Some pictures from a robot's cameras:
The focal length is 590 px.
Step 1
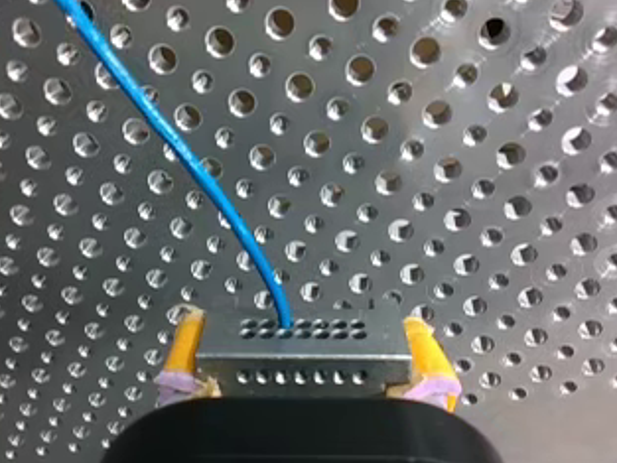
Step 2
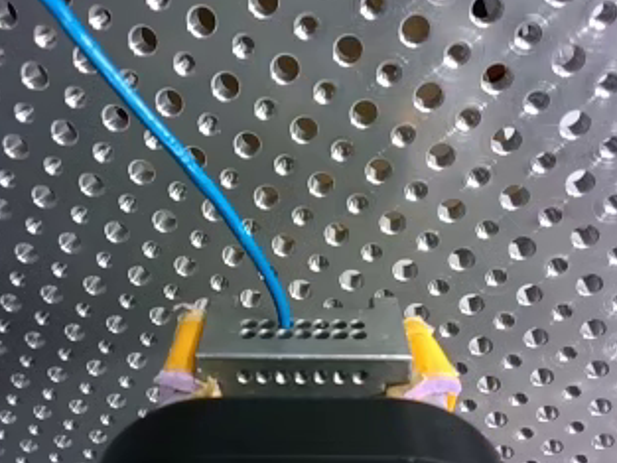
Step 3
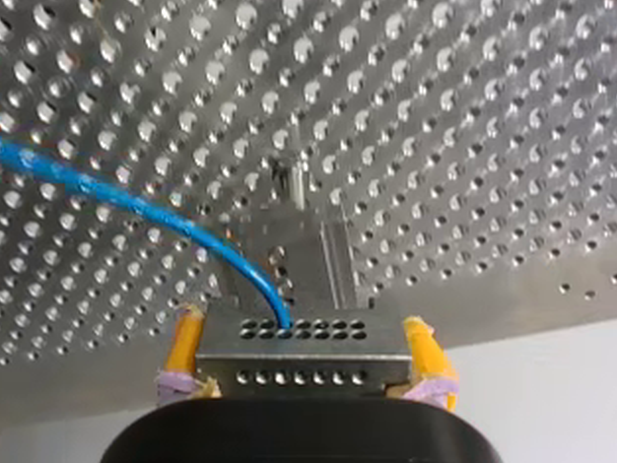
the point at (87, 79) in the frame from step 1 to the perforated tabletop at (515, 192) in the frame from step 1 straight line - 14.8 cm
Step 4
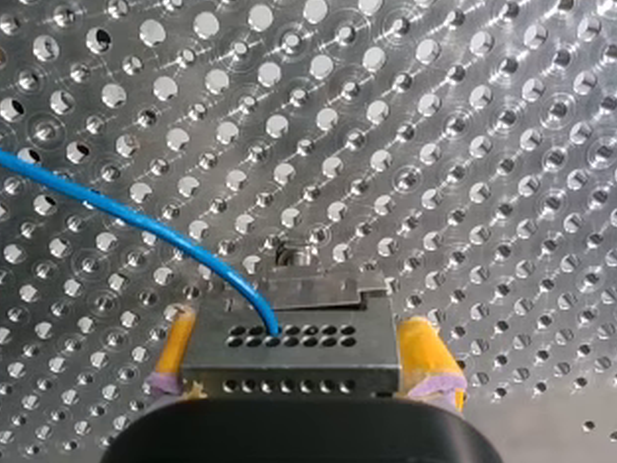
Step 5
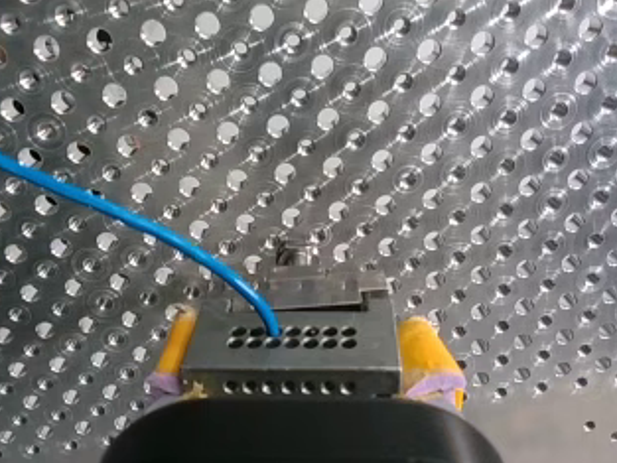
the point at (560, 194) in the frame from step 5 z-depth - 26.0 cm
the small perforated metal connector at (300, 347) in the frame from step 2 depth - 11.1 cm
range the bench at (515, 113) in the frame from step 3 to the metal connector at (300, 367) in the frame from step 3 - 21.4 cm
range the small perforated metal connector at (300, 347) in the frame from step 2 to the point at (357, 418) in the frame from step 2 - 3.1 cm
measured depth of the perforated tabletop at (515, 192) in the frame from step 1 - 20.2 cm
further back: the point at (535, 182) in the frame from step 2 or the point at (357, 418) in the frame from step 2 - the point at (535, 182) in the frame from step 2
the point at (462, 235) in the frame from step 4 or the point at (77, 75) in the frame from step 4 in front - the point at (77, 75) in the frame from step 4
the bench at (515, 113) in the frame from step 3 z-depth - 28.2 cm
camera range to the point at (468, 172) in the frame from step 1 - 20.1 cm
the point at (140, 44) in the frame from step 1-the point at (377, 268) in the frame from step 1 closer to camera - the point at (140, 44) in the frame from step 1
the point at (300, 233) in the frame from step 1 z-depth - 22.0 cm
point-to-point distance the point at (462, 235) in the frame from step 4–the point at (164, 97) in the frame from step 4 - 13.5 cm
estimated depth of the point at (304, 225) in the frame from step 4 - 25.2 cm
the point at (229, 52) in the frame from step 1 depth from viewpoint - 18.8 cm
